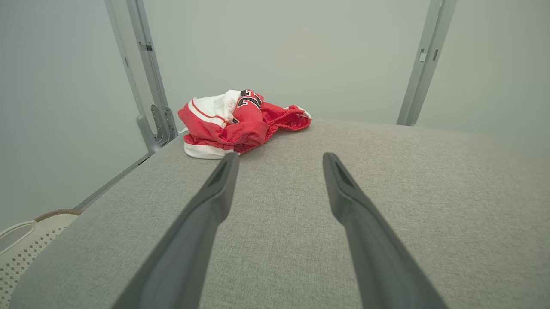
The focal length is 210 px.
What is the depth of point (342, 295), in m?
0.178
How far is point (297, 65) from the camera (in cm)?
69.4
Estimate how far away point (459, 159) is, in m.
0.327
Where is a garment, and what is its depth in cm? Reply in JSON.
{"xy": [216, 120], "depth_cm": 32.3}
